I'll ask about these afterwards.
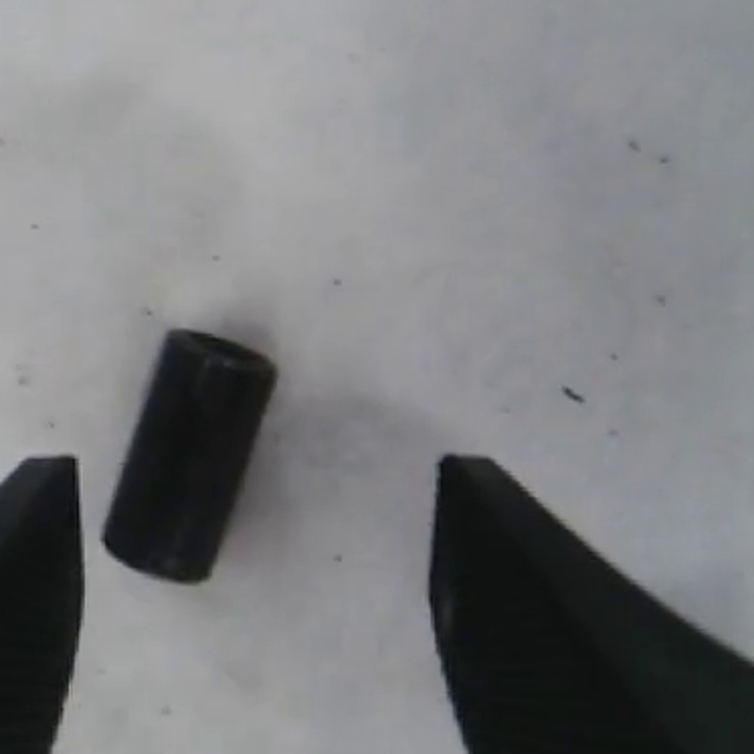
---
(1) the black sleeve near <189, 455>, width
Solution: about 1.7 cm
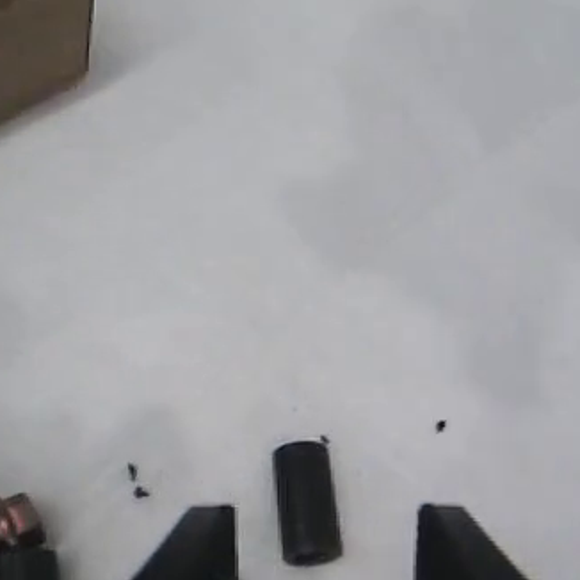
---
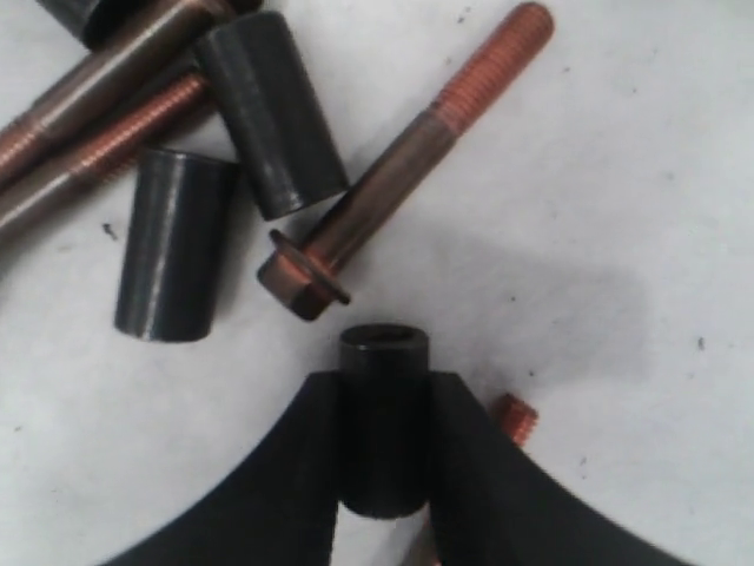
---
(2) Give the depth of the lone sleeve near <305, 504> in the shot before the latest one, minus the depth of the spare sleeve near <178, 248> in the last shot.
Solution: 15.0 cm
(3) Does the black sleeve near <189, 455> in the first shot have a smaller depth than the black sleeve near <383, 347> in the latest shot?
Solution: no
